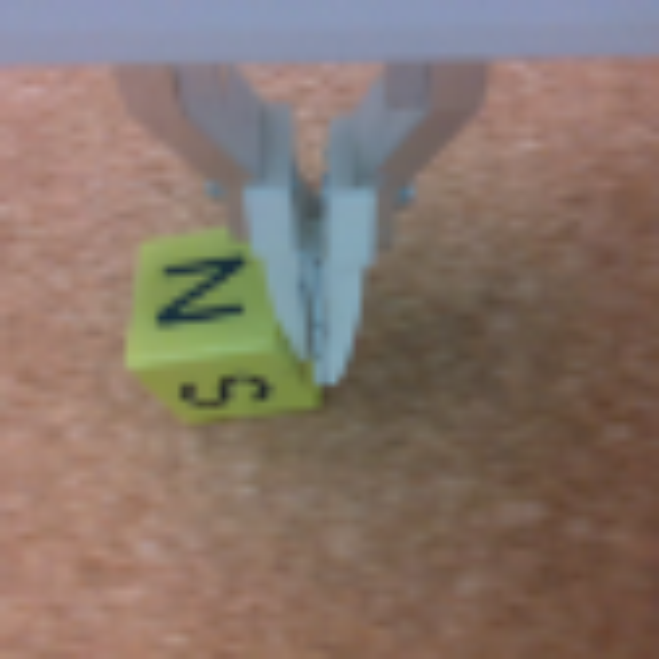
Does the surface at (x=66, y=568) lie beyond 9 cm of the camera? Yes or no? Answer: Yes
Looking at this photo, would you say the surface at (x=529, y=98) is nearer to the camera than the surface at (x=396, y=560)? Yes or no? Answer: No
Quick one: the surface at (x=302, y=545) nearer the lens than the surface at (x=160, y=231)? Yes or no? Answer: Yes
What's the depth of the surface at (x=145, y=553) in this frame? Answer: Approximately 18.7 cm
